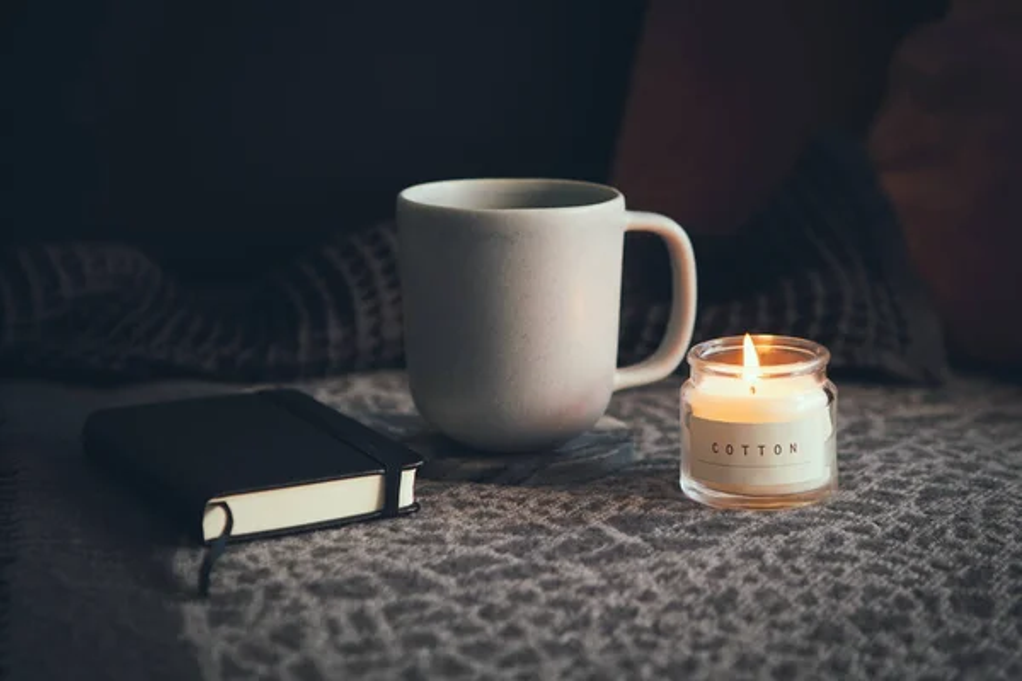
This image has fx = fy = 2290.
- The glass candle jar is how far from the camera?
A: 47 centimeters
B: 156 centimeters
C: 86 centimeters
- C: 86 centimeters
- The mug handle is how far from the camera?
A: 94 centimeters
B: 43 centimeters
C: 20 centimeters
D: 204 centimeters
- A: 94 centimeters
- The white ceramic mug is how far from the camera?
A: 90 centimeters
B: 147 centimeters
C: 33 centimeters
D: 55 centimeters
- A: 90 centimeters
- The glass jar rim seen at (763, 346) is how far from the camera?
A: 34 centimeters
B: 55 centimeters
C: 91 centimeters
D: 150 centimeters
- C: 91 centimeters
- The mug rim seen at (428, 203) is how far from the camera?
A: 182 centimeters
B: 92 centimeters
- B: 92 centimeters
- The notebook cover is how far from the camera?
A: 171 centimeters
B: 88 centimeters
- B: 88 centimeters
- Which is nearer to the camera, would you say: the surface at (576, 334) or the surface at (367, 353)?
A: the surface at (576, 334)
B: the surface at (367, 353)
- A: the surface at (576, 334)
